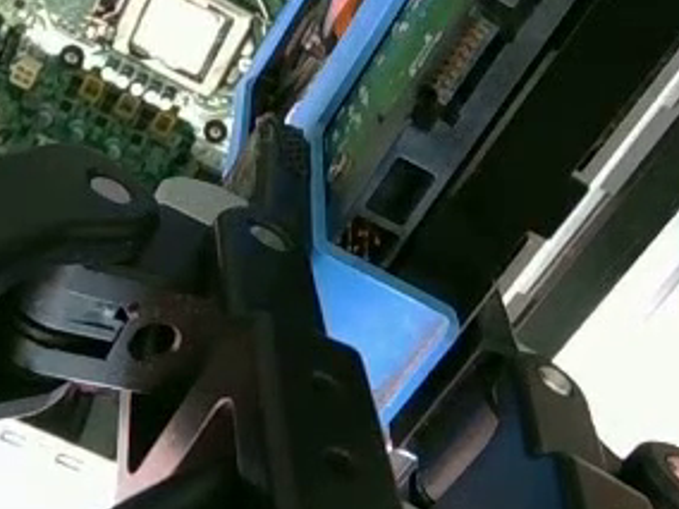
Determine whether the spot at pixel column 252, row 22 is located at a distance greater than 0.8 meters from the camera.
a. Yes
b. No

b.

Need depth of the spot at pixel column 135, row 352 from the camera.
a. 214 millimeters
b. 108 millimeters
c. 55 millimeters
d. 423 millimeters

b.

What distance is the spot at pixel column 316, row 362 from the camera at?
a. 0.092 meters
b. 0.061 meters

a.

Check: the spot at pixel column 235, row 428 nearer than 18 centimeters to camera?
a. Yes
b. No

a.

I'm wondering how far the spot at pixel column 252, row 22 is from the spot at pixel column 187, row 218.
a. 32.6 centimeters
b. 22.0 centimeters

a.

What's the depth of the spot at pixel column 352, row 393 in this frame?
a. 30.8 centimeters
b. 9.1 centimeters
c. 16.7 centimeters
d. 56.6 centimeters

b.

